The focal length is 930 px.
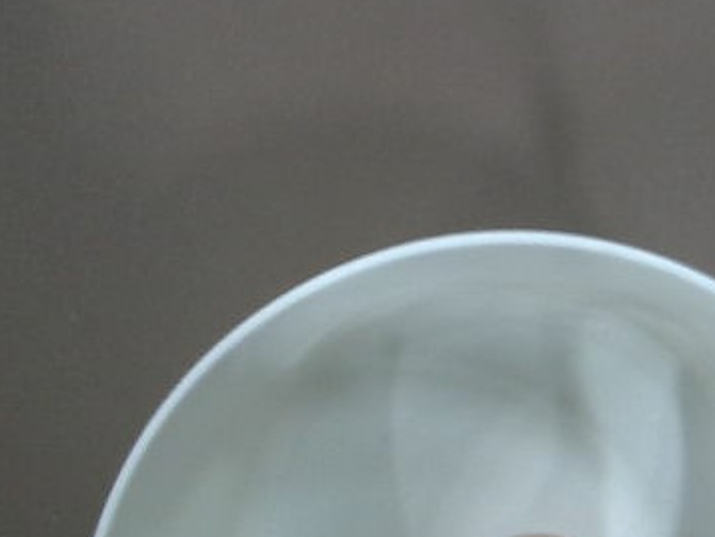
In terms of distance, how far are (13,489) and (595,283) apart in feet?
0.375

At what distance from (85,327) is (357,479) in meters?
0.058

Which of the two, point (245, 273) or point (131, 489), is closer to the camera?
point (131, 489)

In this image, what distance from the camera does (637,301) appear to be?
15.6 centimetres

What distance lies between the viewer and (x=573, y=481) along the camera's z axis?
0.547 feet

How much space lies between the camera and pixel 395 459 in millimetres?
170

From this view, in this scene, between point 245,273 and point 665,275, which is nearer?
point 665,275

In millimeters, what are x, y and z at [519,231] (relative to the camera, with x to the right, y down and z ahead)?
(30, -7, 170)

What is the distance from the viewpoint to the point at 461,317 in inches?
6.48

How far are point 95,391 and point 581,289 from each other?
0.301ft

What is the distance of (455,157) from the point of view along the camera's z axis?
0.170 meters

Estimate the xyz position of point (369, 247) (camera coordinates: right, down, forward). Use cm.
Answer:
(0.2, -0.4, 17.3)

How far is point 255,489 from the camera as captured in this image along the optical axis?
17.0 cm

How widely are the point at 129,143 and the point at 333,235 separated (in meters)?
0.041

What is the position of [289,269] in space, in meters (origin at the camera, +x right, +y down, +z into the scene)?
(-0.012, 0.000, 0.176)

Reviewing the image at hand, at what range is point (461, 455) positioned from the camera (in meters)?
0.169

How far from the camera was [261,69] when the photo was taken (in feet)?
0.568

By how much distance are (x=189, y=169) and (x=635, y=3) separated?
3.45 inches

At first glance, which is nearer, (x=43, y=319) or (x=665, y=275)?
(x=665, y=275)

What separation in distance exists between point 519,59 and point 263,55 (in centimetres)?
4.7

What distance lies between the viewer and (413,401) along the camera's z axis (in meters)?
0.168
